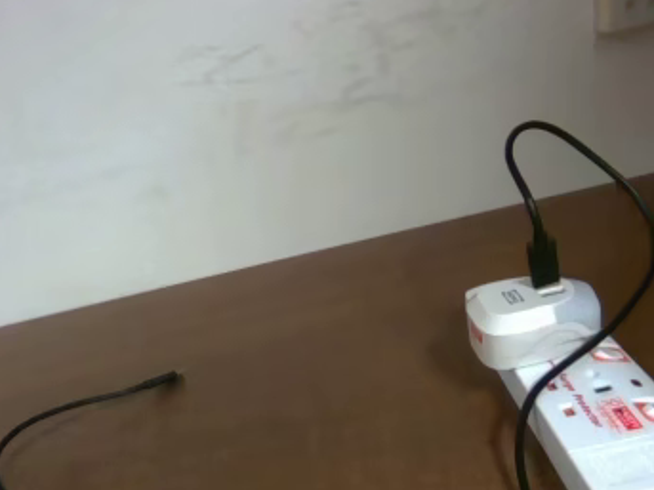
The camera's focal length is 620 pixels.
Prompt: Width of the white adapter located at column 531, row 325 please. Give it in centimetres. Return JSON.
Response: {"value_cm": 4.9}

